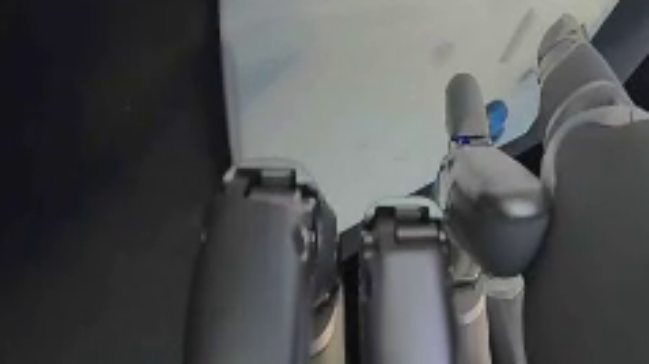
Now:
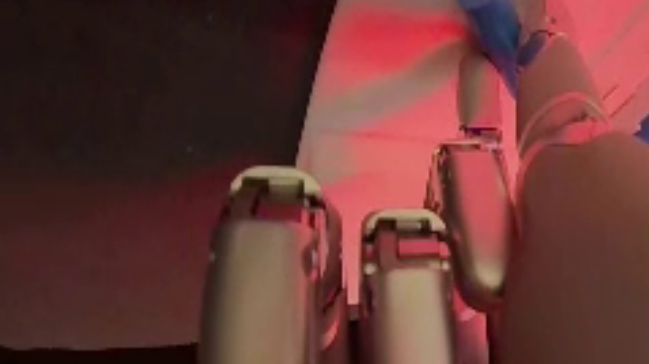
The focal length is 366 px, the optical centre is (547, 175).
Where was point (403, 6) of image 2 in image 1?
out of view
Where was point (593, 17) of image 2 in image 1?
out of view
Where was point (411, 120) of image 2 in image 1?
out of view
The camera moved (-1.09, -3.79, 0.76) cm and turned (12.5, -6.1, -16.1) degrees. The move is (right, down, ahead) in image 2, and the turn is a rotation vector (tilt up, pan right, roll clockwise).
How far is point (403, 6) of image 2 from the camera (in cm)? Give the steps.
Match in image 1: out of view, so can't triangulate
Depth by eye: about 10.2 cm
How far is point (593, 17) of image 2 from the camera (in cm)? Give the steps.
Match in image 1: out of view, so can't triangulate
Depth by eye: about 14.0 cm
